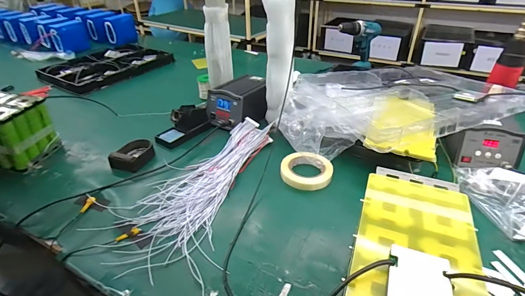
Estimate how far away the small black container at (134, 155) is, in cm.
79.4
